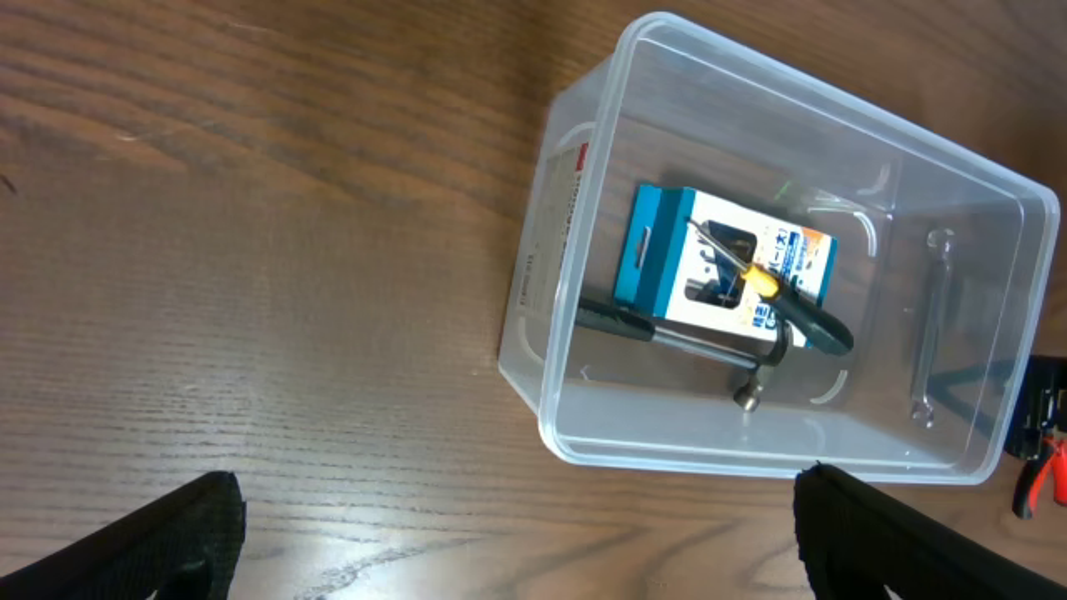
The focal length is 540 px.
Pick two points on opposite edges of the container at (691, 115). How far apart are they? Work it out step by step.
Physical size ~ 18.5 cm
Opposite edges: (736, 473), (822, 84)
Size in pixels = sqrt((822 - 736)**2 + (473 - 84)**2) = 398 px
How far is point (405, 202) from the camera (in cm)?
27.9
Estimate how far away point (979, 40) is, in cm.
42.8
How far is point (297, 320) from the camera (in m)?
0.266
